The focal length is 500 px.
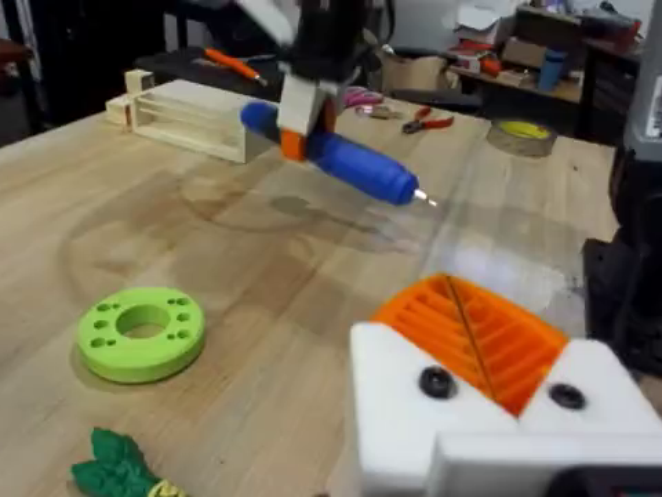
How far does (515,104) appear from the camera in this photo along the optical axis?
1850 millimetres

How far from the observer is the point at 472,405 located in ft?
0.35

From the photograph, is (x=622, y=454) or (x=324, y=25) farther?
(x=324, y=25)

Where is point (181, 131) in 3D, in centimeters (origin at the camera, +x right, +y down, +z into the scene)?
(-20.7, -16.1, 69.6)

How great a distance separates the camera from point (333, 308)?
1.425 ft

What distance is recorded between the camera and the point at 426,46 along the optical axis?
210.9cm

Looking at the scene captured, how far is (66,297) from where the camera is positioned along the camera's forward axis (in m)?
0.41

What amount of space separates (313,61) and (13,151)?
43.7cm

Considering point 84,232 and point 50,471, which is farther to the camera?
point 84,232

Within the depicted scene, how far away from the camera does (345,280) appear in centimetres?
46.9

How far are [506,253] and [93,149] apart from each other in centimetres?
52.8

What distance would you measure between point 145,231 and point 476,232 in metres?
0.36

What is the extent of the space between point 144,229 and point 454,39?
1.91 meters

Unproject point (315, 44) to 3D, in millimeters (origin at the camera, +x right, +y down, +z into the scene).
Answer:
(-13, -166, 412)

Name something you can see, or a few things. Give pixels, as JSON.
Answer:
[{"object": "white holder", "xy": [495, 413]}]

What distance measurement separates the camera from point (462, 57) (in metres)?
1.85

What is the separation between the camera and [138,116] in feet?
2.34
